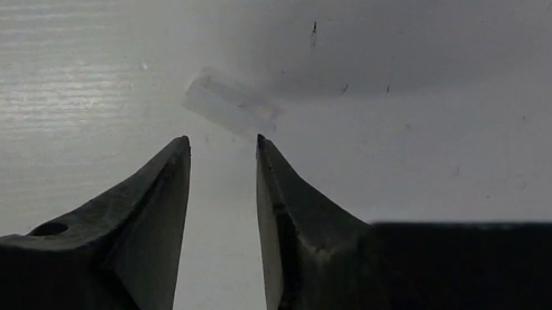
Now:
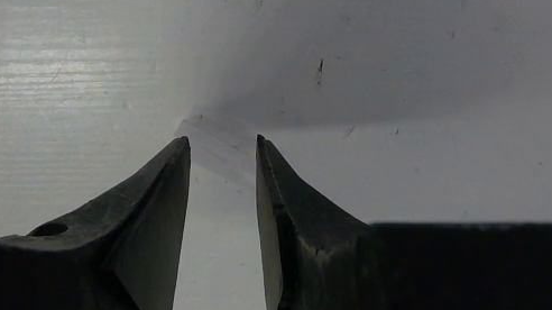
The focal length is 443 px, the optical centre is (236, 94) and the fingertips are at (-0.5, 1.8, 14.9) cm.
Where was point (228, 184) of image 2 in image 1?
[235, 142]
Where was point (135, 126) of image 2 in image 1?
[151, 94]
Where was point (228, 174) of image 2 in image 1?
[235, 129]
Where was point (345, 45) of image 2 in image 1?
[335, 8]
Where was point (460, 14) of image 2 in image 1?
out of view
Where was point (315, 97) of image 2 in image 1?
[311, 57]
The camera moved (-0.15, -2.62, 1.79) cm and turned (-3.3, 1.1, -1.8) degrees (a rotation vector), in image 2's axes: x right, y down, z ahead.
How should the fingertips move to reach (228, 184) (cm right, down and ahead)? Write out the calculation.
In image 1: (235, 142)
Lens distortion: small
Without the rotation = (235, 142) rotated by (3.3, -1.1, 1.8) degrees = (225, 116)
Shift in y = 116 − 184 = -68 px
Pixels from centre = 116 − 94 = 22 px
Depth = (focal length × move down − pixels from centre × move ahead) / shift = (443 × (-2.62) − 22 × 1.79) / (-68) = (-1160.66 − 39.38) / (-68) = -1200.04 / (-68) = 17.6 cm
Right of the camera = (x − centre x) × depth / focal length = (228 − 236) × 17.6 / 443 = -0.3 cm
Down from the camera = (y − centre y) × depth / focal length = (184 − 94) × 17.6 / 443 = 3.6 cm
Offset = (right, down, depth) − fingertips = (-0.3, 3.6, 17.6) − (-0.5, 1.8, 14.9) = (0.2, 1.8, 2.7) cm
Would the fingertips close on that exact spot? no
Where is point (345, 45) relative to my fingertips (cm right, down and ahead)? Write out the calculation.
In image 1: (335, 8)
Lens distortion: small
Without the rotation = (335, 8) rotated by (3.3, -1.1, 1.8) degrees = (330, -15)
Shift in y = -15 − 45 = -60 px
Pixels from centre = -15 − 94 = -109 px
Depth = (focal length × move down − pixels from centre × move ahead) / shift = (443 × (-2.62) − (-109) × 1.79) / (-60) = (-1160.66 − (-195.11)) / (-60) = -965.55 / (-60) = 16.1 cm
Right of the camera = (x − centre x) × depth / focal length = (345 − 236) × 16.1 / 443 = 4.0 cm
Down from the camera = (y − centre y) × depth / focal length = (45 − 94) × 16.1 / 443 = -1.8 cm
Offset = (right, down, depth) − fingertips = (4.0, -1.8, 16.1) − (-0.5, 1.8, 14.9) = (4.5, -3.6, 1.2) cm
Would the fingertips close on that exact spot? no
